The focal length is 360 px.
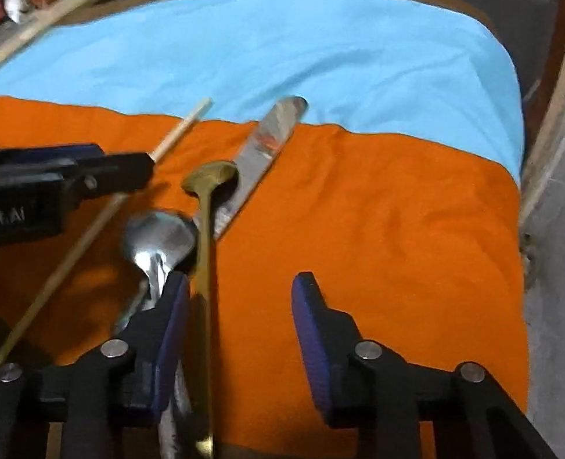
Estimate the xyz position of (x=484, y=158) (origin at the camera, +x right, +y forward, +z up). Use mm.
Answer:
(110, 167, 35)

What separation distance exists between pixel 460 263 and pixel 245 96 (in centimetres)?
15.3

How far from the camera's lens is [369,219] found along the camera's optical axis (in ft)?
0.49

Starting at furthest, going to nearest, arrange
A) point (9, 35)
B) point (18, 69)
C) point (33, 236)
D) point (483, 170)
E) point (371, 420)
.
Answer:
1. point (9, 35)
2. point (18, 69)
3. point (483, 170)
4. point (33, 236)
5. point (371, 420)

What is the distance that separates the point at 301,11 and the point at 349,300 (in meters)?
0.22

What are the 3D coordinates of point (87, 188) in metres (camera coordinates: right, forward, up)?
(-0.081, 0.132, 0.016)

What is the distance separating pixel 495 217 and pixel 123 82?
0.840ft

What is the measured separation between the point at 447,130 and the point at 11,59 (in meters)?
0.44

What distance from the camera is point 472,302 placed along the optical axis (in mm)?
125

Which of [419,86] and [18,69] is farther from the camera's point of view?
[18,69]

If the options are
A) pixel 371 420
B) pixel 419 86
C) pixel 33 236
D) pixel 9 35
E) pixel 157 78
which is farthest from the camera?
pixel 9 35

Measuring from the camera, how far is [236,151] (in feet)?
0.60

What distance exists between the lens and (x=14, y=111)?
225 millimetres

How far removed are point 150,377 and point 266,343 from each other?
0.06 metres

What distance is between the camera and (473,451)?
53 millimetres

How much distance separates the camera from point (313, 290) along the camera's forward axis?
0.356 ft

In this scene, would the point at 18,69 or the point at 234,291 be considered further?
the point at 18,69

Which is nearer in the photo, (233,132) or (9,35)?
(233,132)

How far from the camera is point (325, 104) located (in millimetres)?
194

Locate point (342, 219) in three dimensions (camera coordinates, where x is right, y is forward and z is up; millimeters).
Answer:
(26, 152, 4)

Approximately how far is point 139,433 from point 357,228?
4.56 inches

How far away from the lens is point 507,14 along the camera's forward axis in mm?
739

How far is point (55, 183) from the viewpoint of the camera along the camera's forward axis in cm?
9.3
